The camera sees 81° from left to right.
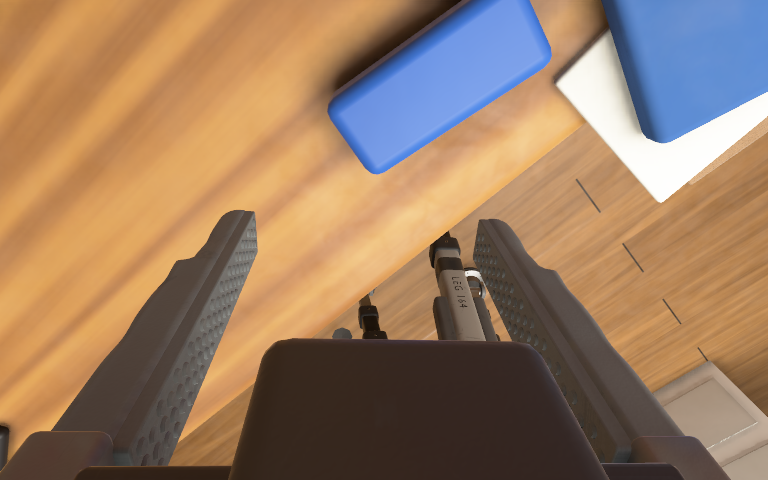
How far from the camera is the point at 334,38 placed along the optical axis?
12.06 inches

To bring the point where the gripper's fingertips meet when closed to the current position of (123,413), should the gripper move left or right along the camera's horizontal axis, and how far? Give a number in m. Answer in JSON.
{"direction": "left", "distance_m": 0.039}

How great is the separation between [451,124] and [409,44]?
0.06 meters

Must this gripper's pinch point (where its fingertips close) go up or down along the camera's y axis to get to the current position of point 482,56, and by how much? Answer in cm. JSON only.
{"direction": "up", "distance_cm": 10.9}

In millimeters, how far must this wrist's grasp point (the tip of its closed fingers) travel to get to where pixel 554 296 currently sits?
72

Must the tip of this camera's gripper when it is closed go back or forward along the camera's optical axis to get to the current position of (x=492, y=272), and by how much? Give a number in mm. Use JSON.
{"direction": "back", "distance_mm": 21}

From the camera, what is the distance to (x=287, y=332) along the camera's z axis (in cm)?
41.3

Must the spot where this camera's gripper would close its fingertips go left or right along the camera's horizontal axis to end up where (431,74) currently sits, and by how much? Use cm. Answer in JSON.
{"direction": "right", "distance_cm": 3.5}

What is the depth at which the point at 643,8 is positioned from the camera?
274 millimetres

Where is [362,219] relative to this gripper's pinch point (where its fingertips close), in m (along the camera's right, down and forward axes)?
(-0.011, -0.015, 0.198)

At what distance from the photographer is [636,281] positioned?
1349 millimetres

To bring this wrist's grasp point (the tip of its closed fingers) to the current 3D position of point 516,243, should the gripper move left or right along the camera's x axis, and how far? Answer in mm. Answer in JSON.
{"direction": "right", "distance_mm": 50}

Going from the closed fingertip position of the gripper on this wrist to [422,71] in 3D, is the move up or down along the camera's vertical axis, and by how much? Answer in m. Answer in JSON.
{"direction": "up", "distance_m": 0.101}

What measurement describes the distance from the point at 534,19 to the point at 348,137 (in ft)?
0.43

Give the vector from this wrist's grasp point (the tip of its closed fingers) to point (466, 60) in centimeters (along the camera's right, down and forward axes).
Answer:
(5.6, -10.7, 10.6)

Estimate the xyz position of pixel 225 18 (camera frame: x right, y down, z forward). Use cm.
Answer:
(-10.4, -14.6, 29.8)

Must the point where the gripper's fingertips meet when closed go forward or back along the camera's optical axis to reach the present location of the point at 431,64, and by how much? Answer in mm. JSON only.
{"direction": "forward", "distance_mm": 106}

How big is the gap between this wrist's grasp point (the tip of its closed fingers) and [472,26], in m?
0.17

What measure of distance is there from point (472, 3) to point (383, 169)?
0.368 ft

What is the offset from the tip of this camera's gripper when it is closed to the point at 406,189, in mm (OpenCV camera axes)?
(24, -38, 188)
